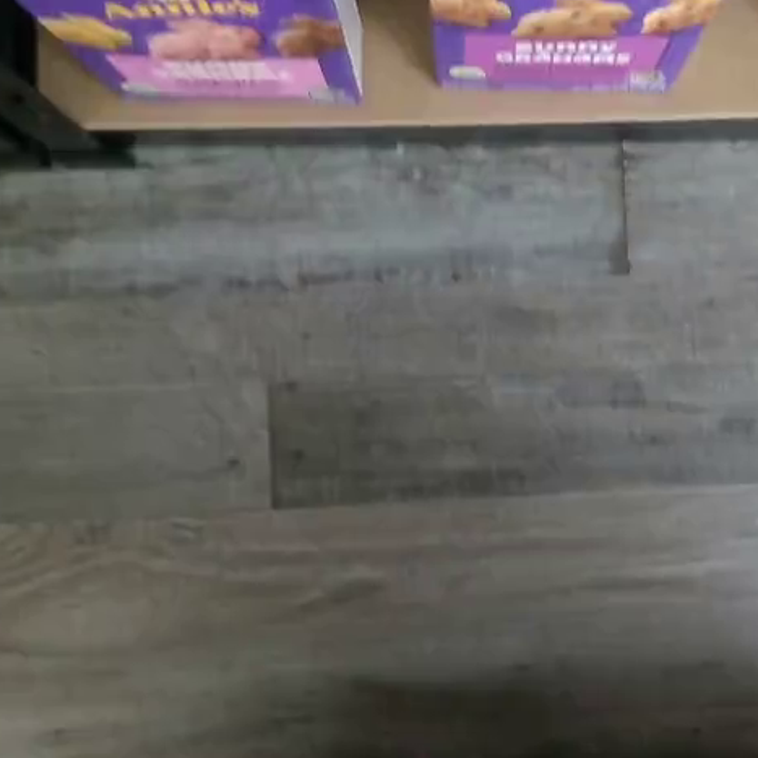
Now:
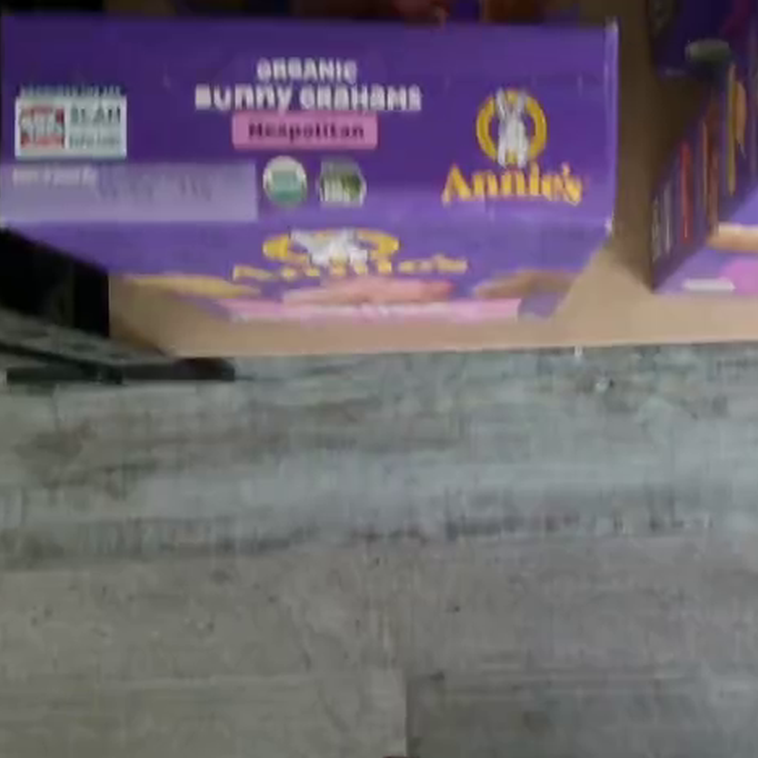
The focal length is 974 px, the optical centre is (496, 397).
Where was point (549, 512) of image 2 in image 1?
[377, 267]
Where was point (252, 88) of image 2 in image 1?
out of view
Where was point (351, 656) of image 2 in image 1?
[227, 371]
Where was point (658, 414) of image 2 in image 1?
[460, 197]
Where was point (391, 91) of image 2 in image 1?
out of view
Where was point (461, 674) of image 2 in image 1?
[310, 384]
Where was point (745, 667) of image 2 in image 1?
[519, 379]
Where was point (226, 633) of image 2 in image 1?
[132, 354]
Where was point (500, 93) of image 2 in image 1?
out of view
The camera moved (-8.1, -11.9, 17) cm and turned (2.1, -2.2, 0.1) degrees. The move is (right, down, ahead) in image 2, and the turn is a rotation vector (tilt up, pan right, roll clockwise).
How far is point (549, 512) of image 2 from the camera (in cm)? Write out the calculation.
Match in image 1: (377, 267)
Lens distortion: small
With the camera's turn undone = (377, 267) rotated by (-2.1, 2.2, -0.1) degrees = (415, 304)
Shift in y = 304 - 512 = -208 px
Pixels from centre = 304 - 397 = -93 px
Depth = (focal length * move down - pixels from centre * move ahead) / shift = (974 * (-11.9) - (-93) * 17) / (-208) = (-11590.6 - (-1581)) / (-208) = -10009.6 / (-208) = 48.1 cm
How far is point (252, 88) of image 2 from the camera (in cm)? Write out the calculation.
Match in image 1: out of view, so can't triangulate
Depth: about 21.6 cm
